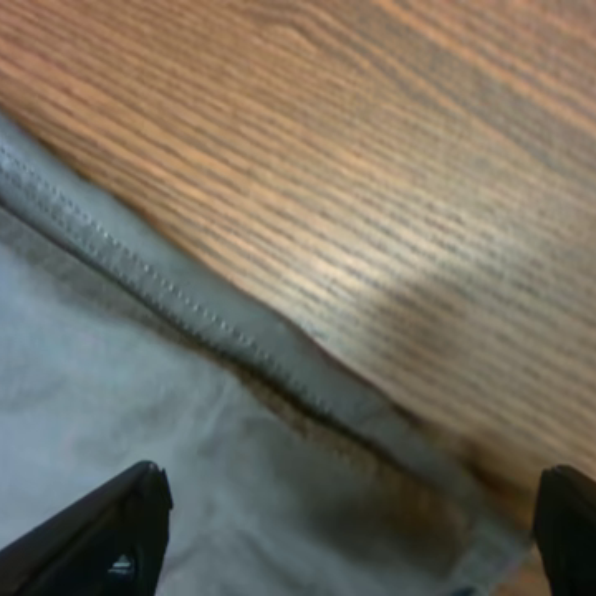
In gripper-forward terms, how far away is the grey cloth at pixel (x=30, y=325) from the tips?
Answer: 6.6 cm.
State whether the grey cloth appears left or right of the gripper.
Answer: Left.
